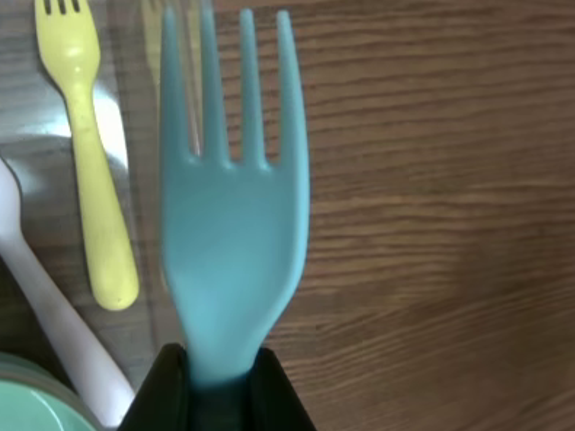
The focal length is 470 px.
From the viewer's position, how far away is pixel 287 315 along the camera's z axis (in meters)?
0.277

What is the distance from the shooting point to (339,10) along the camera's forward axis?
278 mm

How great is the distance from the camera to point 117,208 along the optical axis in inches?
8.55

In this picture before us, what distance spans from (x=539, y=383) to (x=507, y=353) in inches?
1.80

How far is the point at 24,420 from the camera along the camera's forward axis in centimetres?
14.9

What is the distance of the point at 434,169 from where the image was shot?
0.321 meters

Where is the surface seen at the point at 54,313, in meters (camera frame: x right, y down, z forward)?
(-0.111, 0.047, 0.214)

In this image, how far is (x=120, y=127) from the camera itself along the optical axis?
0.222m

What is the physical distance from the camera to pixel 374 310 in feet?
1.006

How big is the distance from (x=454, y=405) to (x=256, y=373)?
308 millimetres

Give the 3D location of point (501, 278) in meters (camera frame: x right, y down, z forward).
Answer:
(0.150, 0.045, 0.358)

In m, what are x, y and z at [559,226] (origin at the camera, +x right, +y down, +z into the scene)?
(0.202, 0.008, 0.384)

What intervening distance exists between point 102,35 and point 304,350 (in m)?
0.204

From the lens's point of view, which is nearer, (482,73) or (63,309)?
(63,309)

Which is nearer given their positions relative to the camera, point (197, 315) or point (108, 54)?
point (197, 315)

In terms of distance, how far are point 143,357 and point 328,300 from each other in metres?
0.113

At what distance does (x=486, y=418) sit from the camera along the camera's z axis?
362 mm

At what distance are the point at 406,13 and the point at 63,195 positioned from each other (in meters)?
0.232

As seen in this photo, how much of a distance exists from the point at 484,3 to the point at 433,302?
0.666 ft

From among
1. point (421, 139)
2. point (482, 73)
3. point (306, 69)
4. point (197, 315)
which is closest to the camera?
point (197, 315)

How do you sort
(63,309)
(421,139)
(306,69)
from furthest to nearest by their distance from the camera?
(421,139) → (306,69) → (63,309)

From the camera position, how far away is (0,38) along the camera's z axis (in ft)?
0.634

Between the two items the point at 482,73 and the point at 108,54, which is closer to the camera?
the point at 108,54
